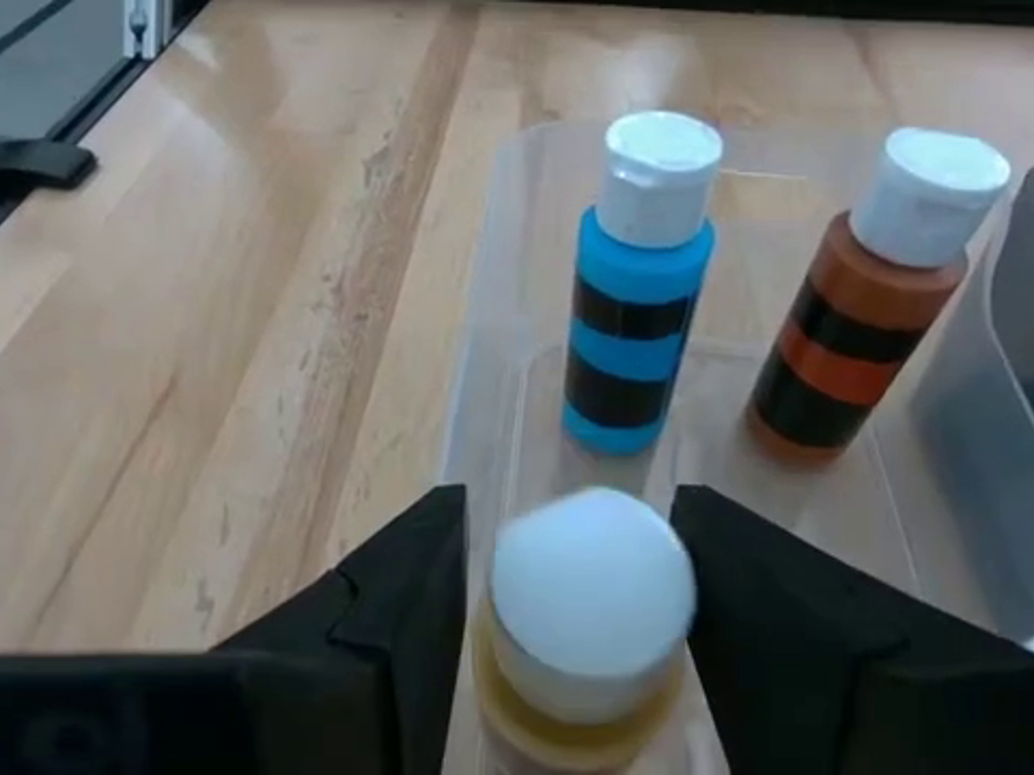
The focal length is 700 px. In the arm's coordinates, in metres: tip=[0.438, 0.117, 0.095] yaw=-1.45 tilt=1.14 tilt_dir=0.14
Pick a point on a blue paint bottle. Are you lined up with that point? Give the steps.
Blue paint bottle: pixel (636, 280)
Where the gripper would land if it went straight down: (550, 730)
Gap right in the image ≈ 0.024 m
Gap up in the image ≈ 0.079 m
Image right, in the arm's axes = (cos(yaw), sin(yaw)) = (cos(-1.45), sin(-1.45)) = (0.121, -0.993)
Image up, in the arm's axes = (-sin(yaw), cos(yaw)) = (0.993, 0.121)
Move = gap right * image right + gap up * image up = 0.024 * (0.121, -0.993) + 0.079 * (0.993, 0.121) = (0.081, -0.014) m
Target = tip + move = (0.438, 0.117) + (0.081, -0.014) = (0.519, 0.103) m
Distance to move = sqrt(0.081^2 + (-0.014)^2) = 0.082 m
Lined up (within 0.02 m)? 0.082 >= 0.02, so no
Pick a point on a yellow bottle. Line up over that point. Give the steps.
Yellow bottle: pixel (587, 614)
Where the gripper would land if it went straight down: (550, 730)
Gap right in the image ≈ 0.001 m
Gap up in the image ≈ -0.022 m (measured parallel to the ground, though from here the point appears above the landing spot)
Image right, in the arm's axes = (cos(yaw), sin(yaw)) = (cos(-1.45), sin(-1.45)) = (0.121, -0.993)
Image up, in the arm's axes = (-sin(yaw), cos(yaw)) = (0.993, 0.121)
Move = gap right * image right + gap up * image up = 0.001 * (0.121, -0.993) + (-0.022) * (0.993, 0.121) = (-0.022, -0.004) m
Target = tip + move = (0.438, 0.117) + (-0.022, -0.004) = (0.416, 0.113) m
Distance to move = sqrt((-0.022)^2 + (-0.004)^2) = 0.022 m
Already lined up (within 0.02 m)? 0.022 >= 0.02, so no
